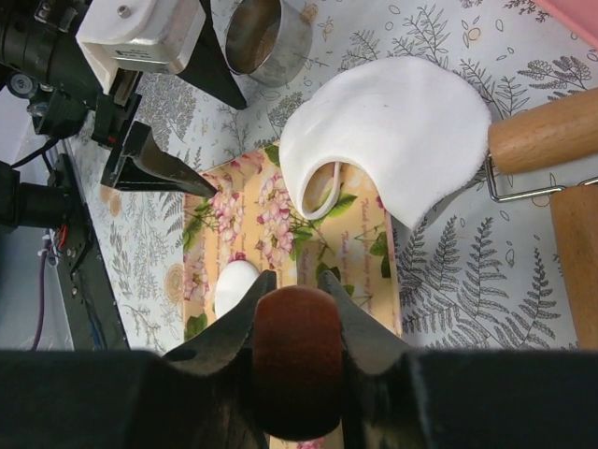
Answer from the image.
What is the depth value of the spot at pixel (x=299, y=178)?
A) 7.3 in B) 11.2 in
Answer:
B
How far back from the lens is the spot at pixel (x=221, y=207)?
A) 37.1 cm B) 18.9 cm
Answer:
A
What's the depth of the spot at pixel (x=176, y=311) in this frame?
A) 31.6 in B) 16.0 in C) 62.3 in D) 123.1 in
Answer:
B
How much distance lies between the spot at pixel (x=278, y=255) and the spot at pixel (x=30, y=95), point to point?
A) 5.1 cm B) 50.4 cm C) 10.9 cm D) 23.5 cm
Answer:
B
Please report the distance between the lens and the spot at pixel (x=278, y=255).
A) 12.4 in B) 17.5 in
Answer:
A
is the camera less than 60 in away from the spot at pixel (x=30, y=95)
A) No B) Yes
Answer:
B
